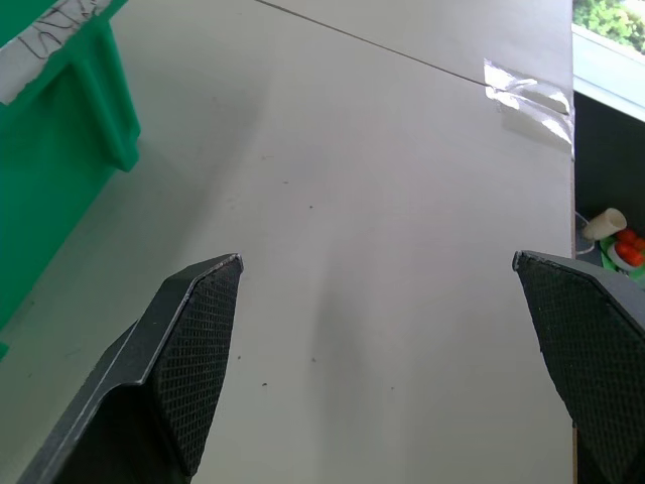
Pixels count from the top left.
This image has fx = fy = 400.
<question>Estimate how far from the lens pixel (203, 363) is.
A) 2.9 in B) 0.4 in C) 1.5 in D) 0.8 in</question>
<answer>A</answer>
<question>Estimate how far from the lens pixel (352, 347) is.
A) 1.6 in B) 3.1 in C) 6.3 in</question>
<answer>C</answer>
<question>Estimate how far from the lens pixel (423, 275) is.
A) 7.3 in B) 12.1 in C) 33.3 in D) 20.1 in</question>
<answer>A</answer>
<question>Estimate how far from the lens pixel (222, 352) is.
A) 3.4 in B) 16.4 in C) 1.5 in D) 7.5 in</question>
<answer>A</answer>
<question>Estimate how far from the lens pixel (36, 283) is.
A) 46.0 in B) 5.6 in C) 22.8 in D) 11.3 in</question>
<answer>B</answer>
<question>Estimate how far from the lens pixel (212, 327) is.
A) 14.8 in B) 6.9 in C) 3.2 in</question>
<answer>C</answer>
